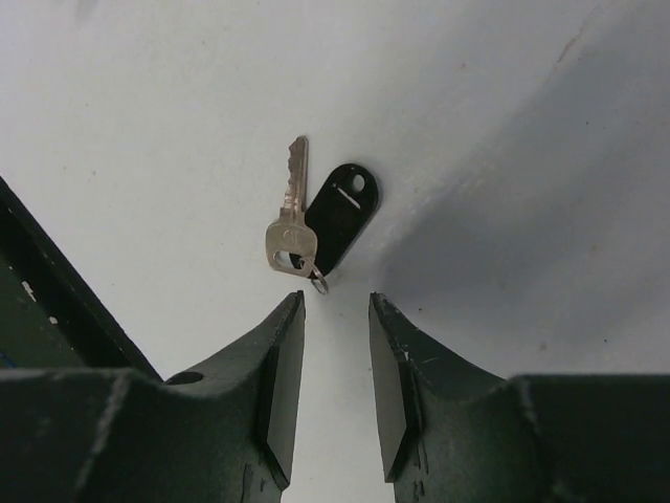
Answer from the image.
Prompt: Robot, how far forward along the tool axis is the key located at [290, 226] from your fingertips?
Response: 29 mm.

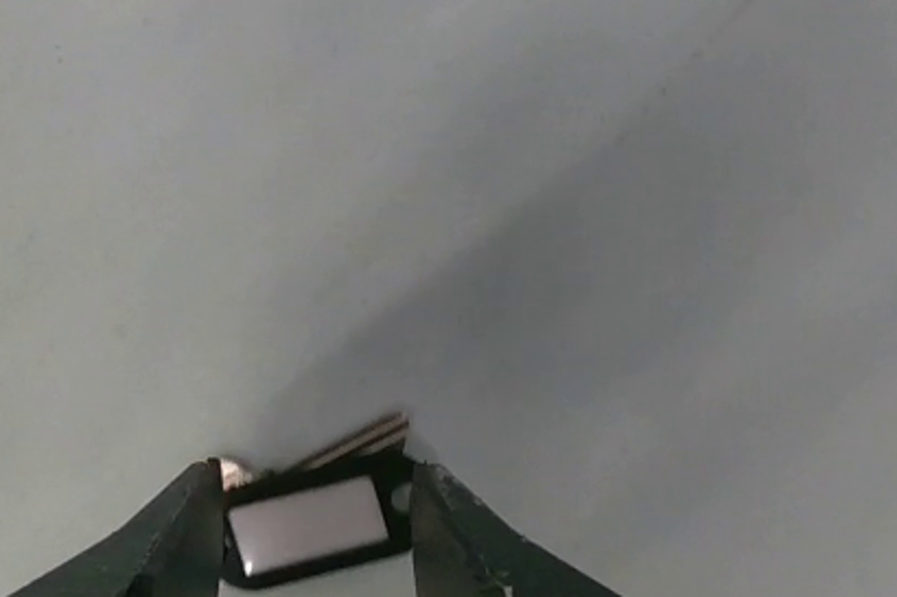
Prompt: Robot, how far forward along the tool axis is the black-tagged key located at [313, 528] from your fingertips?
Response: 8 mm.

